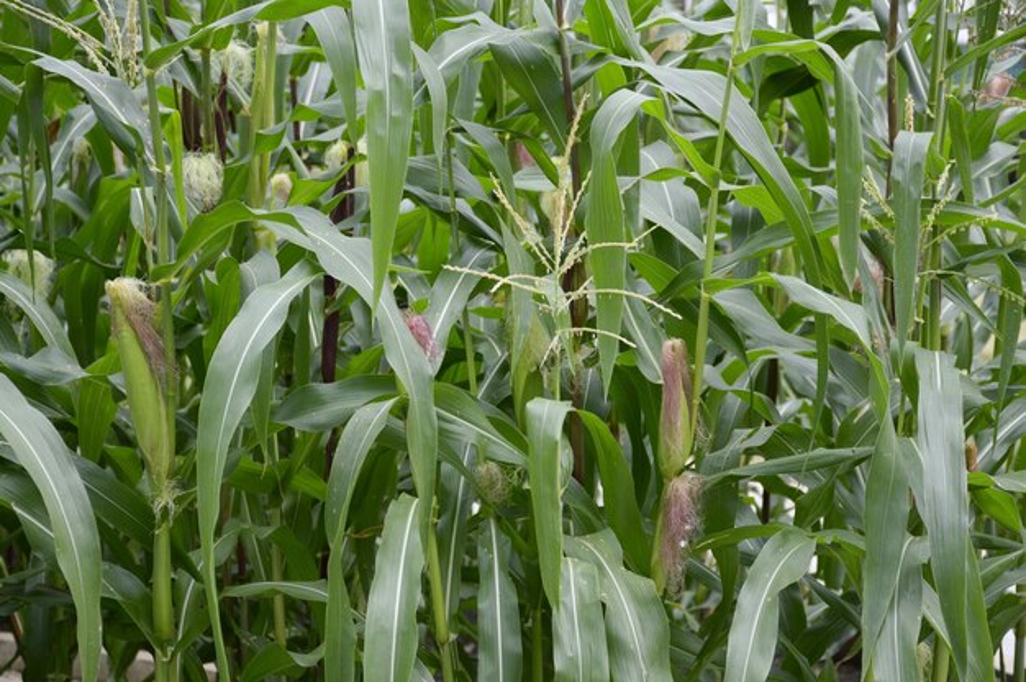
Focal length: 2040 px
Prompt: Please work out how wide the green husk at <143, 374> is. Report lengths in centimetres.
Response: 5.5 cm.

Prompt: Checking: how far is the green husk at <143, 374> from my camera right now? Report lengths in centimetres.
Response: 229.6 cm.

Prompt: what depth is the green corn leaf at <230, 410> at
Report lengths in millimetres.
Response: 2145 mm.

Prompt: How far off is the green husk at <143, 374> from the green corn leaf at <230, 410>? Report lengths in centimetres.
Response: 19.6 cm.

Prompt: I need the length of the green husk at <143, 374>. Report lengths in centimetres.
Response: 24.6 cm.

